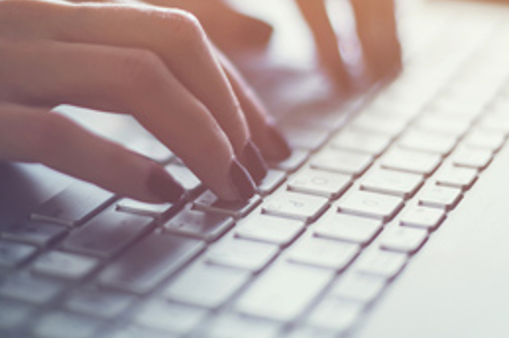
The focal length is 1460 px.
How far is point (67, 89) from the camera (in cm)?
42.7
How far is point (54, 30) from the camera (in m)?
0.44
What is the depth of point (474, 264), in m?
0.38
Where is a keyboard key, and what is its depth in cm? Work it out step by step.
Pixel: (150, 262)
Edges: (101, 283), (199, 240)
Apparent span = √((199 − 101)² + (283 − 240)²) = 107 px
Physical span ≈ 2.8 cm
Distance from the camera = focal length × physical span / apparent span = 1460 × 2.8 / 107 = 38.2 cm
